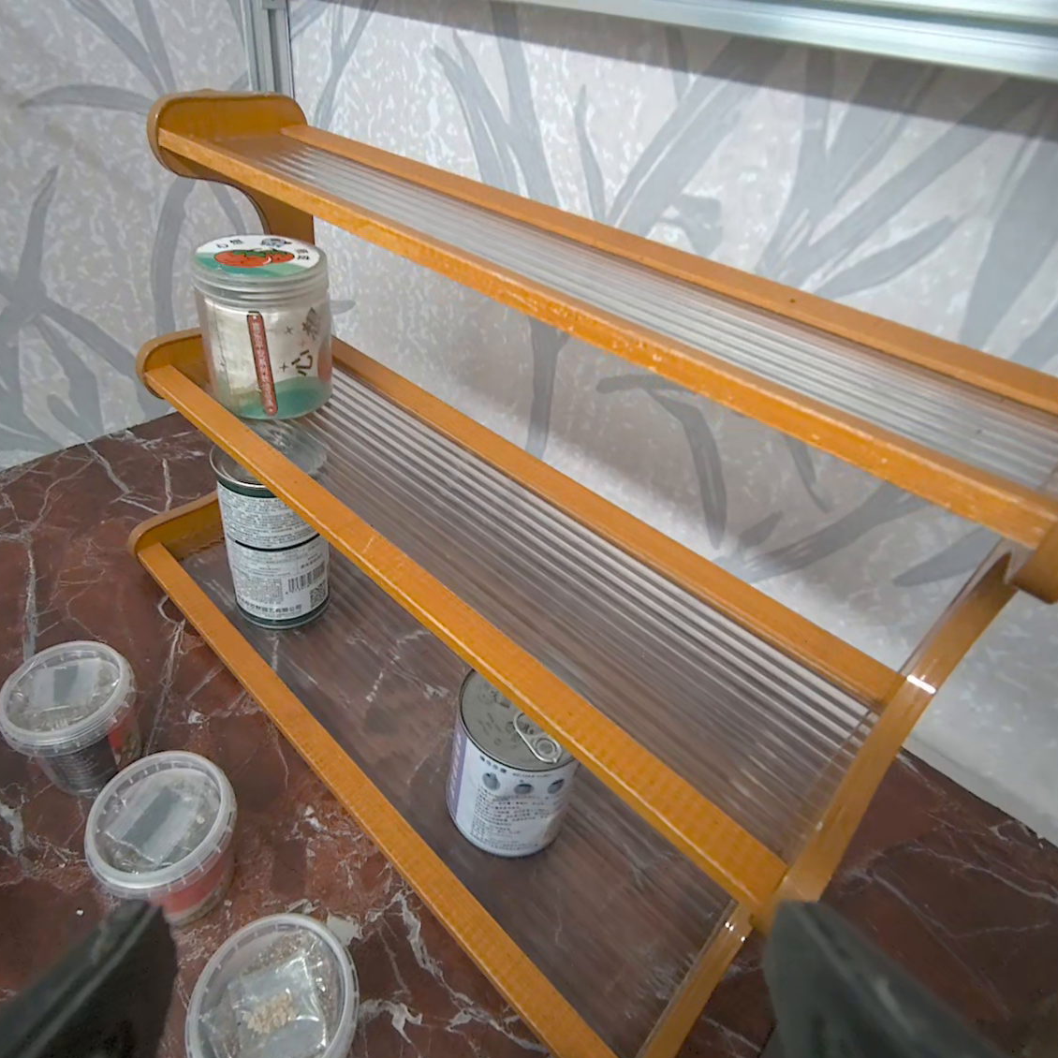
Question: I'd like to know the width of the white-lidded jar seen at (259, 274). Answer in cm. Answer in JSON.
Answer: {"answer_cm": 7.9}

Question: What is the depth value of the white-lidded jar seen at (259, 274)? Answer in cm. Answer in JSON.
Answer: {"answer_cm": 37.4}

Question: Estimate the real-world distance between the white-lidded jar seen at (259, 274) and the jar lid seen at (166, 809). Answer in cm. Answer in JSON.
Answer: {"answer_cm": 28.5}

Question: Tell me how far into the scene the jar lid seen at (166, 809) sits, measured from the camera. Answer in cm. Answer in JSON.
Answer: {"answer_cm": 32.8}

